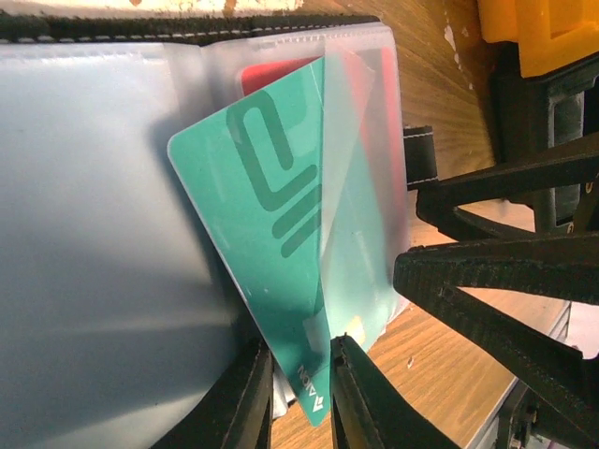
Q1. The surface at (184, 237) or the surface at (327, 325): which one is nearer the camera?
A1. The surface at (184, 237).

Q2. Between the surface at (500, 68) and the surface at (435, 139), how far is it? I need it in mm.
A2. 78 mm.

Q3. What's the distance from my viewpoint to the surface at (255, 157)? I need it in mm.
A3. 76 mm.

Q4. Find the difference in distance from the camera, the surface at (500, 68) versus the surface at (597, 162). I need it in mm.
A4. 85 mm.

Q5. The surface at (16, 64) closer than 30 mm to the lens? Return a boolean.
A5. False

